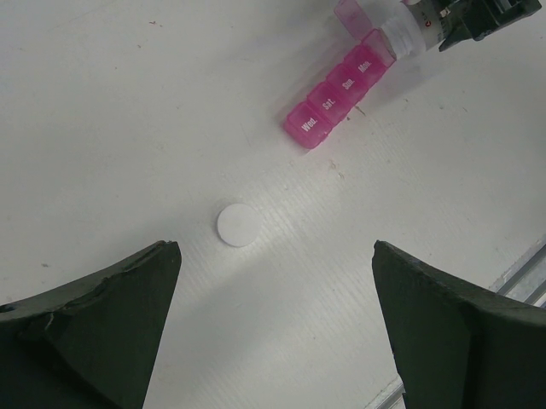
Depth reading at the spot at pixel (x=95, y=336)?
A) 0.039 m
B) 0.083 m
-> B) 0.083 m
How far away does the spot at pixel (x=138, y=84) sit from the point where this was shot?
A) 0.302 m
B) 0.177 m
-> A) 0.302 m
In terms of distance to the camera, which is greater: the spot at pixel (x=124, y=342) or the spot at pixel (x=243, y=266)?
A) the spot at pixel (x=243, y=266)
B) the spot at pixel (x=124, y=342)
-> A) the spot at pixel (x=243, y=266)
